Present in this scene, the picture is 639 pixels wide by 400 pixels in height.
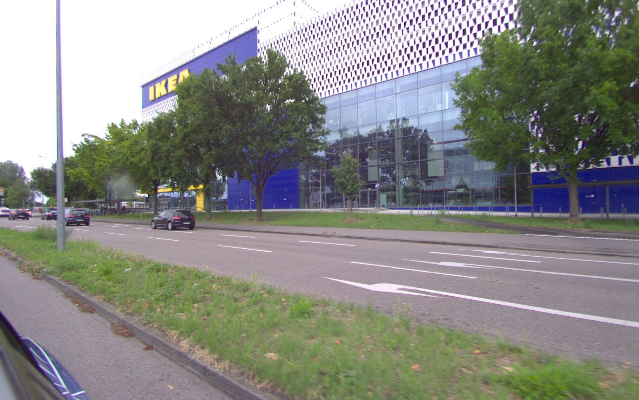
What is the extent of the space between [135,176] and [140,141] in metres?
4.26

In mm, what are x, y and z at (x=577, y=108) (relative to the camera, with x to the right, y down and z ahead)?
(12418, -4155, 15695)

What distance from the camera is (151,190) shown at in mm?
43490

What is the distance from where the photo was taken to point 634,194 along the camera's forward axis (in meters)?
26.9

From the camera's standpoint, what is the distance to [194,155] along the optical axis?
3407 centimetres

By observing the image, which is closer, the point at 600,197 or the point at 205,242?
the point at 205,242

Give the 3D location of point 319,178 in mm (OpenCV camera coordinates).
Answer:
(1121, -4050, 67234)

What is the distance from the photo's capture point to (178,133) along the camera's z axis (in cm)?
3207

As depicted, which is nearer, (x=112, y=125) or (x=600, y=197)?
(x=600, y=197)

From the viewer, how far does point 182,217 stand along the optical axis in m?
21.9

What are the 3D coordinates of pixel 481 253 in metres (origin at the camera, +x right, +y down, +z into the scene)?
(5.27, 1.69, 10.52)

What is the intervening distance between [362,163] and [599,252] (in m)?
15.1

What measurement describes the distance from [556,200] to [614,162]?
4929mm

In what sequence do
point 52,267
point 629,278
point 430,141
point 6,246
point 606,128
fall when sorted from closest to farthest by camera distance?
point 629,278 < point 52,267 < point 6,246 < point 606,128 < point 430,141

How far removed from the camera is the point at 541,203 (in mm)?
30720

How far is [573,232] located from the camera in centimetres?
1533

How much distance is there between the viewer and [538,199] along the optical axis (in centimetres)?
3081

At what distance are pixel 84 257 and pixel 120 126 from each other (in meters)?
45.0

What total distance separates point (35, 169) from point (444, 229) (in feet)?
236

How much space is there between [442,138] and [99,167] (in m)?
44.7

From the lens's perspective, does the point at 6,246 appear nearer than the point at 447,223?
Yes

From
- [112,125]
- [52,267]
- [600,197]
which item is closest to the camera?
[52,267]

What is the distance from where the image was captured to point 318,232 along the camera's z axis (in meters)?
19.5
